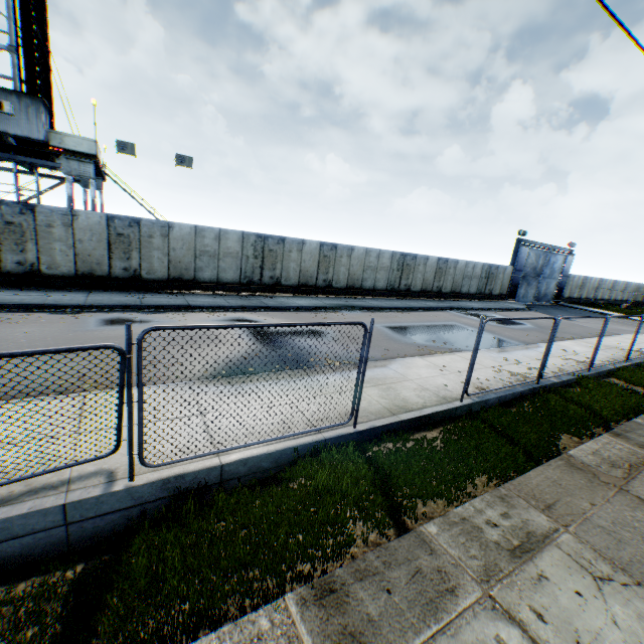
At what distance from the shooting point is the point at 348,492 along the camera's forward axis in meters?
4.59

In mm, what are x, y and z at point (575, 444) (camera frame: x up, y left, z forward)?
(-2716, -5621, 7152)

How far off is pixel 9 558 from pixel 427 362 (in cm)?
1006

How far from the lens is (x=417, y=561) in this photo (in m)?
3.74

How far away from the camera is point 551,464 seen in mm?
5980

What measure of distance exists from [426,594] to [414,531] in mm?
767

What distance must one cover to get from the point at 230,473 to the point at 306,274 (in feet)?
52.5

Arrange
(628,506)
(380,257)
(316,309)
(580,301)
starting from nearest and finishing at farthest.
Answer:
(628,506) < (316,309) < (380,257) < (580,301)

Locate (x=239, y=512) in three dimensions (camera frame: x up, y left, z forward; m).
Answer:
(-2.53, 1.09, 4.28)

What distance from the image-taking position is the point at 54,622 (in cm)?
285

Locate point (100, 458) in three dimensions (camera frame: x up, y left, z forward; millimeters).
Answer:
(-1896, 3085, 4477)

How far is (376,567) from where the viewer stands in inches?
143

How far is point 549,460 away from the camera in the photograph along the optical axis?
642 cm

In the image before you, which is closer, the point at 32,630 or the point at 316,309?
the point at 32,630

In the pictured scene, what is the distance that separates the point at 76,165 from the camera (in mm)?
16969

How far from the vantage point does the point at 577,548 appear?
421cm

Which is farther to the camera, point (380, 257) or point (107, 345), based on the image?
point (380, 257)

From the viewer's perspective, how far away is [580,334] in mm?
20531

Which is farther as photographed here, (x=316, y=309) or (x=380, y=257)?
(x=380, y=257)

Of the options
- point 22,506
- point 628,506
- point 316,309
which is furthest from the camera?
point 316,309

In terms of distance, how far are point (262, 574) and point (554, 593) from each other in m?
3.26

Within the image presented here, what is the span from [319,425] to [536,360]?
10624 mm

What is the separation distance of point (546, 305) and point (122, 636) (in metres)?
42.0
